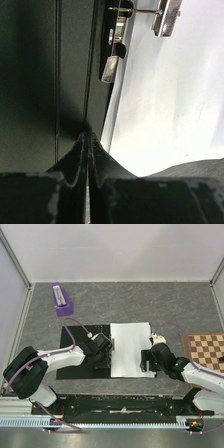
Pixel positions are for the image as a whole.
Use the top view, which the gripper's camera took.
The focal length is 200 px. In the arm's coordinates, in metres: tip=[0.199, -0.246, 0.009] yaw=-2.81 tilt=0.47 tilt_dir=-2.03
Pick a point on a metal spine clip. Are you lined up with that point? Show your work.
Metal spine clip: at (113, 65)
Going straight down, the gripper lands at: (87, 137)
Error right in the picture ~ 0.014 m
Error up in the picture ~ 0.054 m
Picture right, in the arm's axes = (cos(yaw), sin(yaw)) = (cos(-2.81), sin(-2.81)) = (-0.946, -0.326)
Picture up, in the arm's axes = (-sin(yaw), cos(yaw)) = (0.326, -0.946)
Move = error right * picture right + error up * picture up = 0.014 * (-0.946, -0.326) + 0.054 * (0.326, -0.946) = (0.004, -0.056) m
Target = tip + move = (0.199, -0.246) + (0.004, -0.056) = (0.203, -0.302) m
Length of the move = sqrt(0.004**2 + (-0.056)**2) = 0.056 m
Lined up (within 0.02 m)? 0.056 >= 0.02, so no
